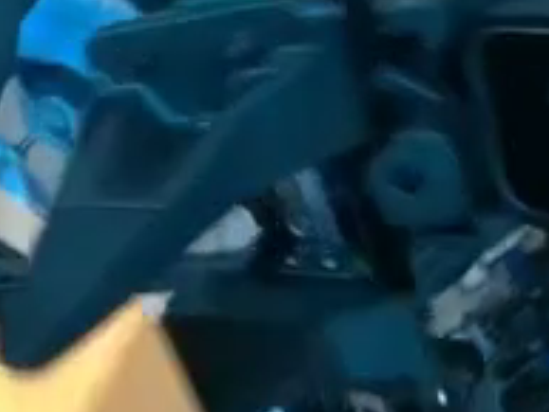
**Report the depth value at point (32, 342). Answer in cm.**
About 16.7 cm

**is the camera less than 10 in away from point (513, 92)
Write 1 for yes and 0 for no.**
1

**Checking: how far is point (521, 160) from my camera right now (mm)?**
About 209 mm

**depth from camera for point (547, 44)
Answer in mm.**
About 200 mm

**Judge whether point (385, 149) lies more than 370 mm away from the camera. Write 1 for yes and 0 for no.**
0

